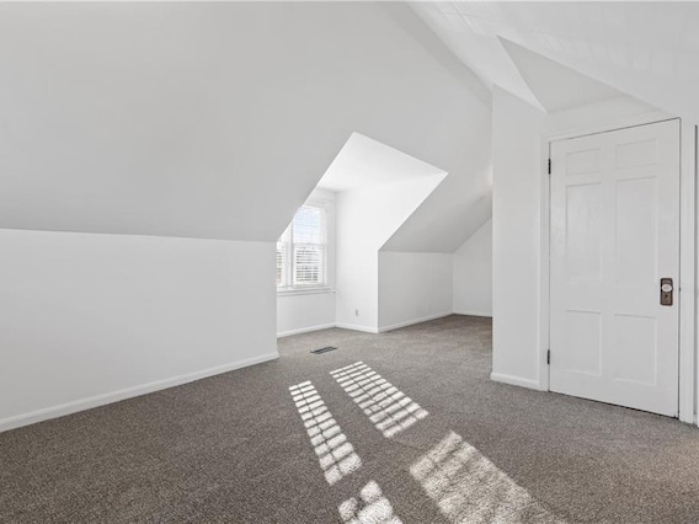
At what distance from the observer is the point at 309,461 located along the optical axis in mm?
2120

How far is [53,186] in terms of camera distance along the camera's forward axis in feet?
8.24

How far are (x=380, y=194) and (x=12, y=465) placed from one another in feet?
16.7

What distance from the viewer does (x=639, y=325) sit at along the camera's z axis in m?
2.87

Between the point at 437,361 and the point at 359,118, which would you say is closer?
the point at 359,118

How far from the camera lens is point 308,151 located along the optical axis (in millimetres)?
3586

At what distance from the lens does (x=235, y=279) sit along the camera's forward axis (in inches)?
157

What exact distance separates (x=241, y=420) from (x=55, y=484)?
3.46ft

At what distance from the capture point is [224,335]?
3867 mm

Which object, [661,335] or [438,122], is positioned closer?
[661,335]

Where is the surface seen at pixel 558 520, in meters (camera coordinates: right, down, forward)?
(0.89, 1.10, 1.65)

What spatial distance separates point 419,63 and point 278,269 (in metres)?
3.43

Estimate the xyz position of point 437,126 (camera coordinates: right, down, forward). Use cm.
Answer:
(100, -155, 438)

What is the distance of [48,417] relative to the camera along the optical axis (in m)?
2.70

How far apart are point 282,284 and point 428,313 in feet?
10.1

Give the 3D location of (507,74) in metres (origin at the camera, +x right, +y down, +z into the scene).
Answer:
(1.21, -1.44, 2.96)

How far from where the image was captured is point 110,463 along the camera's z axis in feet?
6.90

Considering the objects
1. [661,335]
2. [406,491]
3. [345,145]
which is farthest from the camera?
[345,145]

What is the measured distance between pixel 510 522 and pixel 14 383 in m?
3.11

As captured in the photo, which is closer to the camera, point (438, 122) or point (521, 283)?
point (521, 283)

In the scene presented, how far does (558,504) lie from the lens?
175 cm

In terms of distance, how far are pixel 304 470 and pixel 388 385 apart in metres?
1.55

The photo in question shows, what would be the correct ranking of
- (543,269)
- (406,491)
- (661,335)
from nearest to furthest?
(406,491), (661,335), (543,269)
